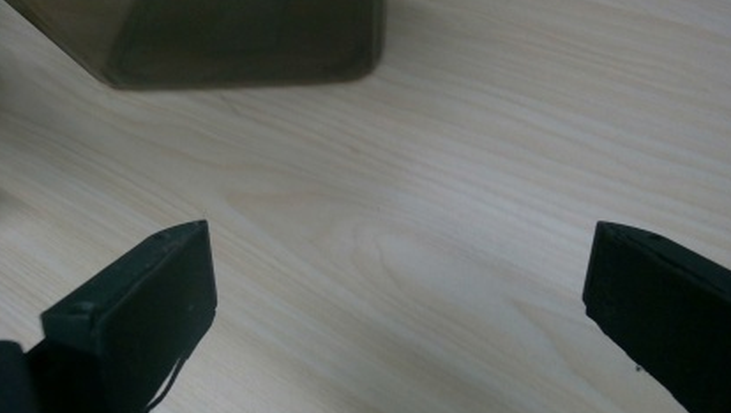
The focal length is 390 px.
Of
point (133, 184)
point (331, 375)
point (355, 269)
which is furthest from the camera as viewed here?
point (133, 184)

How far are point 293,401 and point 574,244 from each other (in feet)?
0.492

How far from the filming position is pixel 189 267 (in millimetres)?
70

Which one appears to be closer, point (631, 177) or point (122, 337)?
point (122, 337)

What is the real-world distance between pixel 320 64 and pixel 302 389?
0.175 meters

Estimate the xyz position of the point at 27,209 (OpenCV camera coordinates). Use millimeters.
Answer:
(-194, 2, 219)

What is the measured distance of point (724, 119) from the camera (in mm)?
212

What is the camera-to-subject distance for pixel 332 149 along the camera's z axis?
222 mm

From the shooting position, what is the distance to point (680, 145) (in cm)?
20.6

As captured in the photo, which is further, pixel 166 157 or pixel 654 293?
pixel 166 157

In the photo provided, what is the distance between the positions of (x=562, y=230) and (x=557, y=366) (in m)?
0.064

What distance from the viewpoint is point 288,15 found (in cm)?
19.5

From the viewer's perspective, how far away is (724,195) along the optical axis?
7.57 inches

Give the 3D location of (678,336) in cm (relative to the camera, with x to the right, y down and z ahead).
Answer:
(5.3, 2.2, 6.5)

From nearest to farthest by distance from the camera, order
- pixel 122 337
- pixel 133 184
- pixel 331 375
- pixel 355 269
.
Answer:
pixel 122 337 < pixel 331 375 < pixel 355 269 < pixel 133 184

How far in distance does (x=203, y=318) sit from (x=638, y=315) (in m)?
0.083

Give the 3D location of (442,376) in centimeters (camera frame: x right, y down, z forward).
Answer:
(3.3, 7.4, 16.6)

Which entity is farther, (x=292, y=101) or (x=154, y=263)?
(x=292, y=101)

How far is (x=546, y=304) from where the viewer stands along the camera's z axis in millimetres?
175

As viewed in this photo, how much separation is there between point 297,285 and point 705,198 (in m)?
0.209

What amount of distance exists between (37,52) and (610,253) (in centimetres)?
37.4

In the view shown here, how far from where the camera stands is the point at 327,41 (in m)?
0.212

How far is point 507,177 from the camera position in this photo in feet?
0.674
